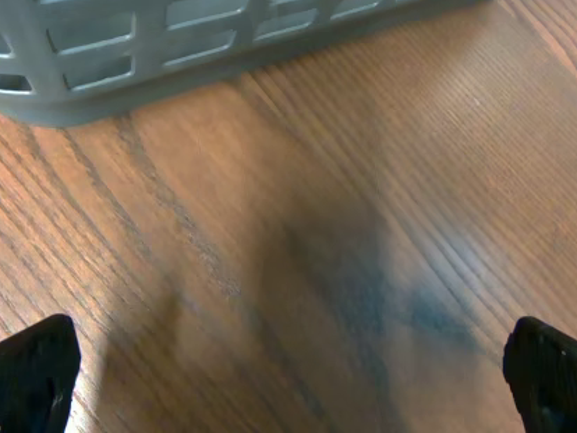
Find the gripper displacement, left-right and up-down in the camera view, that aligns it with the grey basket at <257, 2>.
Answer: Left 1.0 centimeters, then up 6.0 centimeters.
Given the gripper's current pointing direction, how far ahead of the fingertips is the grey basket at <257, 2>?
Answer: 9.3 centimeters.
